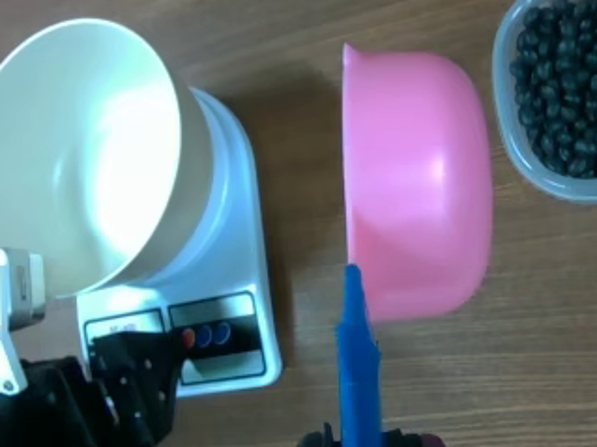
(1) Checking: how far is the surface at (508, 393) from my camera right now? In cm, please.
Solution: 33.6
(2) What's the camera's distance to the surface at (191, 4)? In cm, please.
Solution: 48.6
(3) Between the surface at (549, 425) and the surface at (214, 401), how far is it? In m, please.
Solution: 0.221
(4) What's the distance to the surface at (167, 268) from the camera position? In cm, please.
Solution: 40.0
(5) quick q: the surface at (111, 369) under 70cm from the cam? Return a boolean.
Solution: true
